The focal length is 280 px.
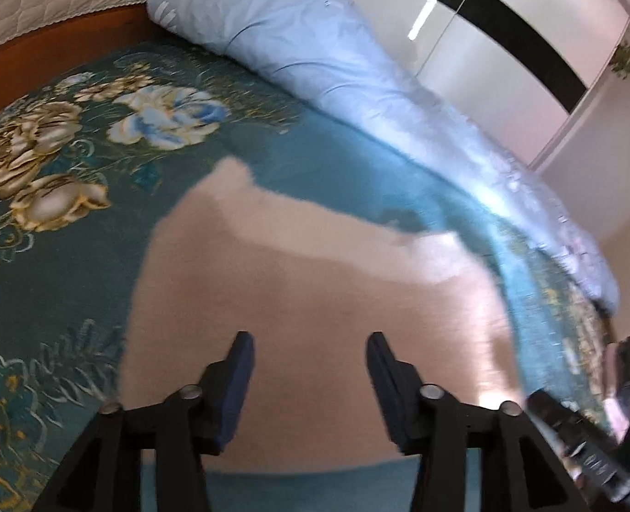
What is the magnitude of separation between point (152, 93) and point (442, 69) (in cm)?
156.9

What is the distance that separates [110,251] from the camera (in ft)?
0.624

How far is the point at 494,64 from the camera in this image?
3.608 ft

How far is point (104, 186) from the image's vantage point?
224 mm

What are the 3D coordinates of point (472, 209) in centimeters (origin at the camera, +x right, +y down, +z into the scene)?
(32.5, -9.8, 51.2)

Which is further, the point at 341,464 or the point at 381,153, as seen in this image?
the point at 381,153

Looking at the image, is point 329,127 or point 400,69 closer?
point 329,127

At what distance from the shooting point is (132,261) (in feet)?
0.639

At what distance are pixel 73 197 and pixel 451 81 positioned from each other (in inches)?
70.34

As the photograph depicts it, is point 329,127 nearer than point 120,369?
No

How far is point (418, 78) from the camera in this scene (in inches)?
52.28

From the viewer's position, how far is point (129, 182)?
9.45 inches

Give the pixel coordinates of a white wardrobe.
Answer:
[516, 43]

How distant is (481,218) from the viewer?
0.508 metres

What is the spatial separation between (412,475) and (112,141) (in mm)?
474

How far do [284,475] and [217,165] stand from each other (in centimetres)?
30.7

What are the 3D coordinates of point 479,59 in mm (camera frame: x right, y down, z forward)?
(951, -1139, 1116)

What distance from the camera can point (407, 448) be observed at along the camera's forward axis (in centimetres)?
6.3
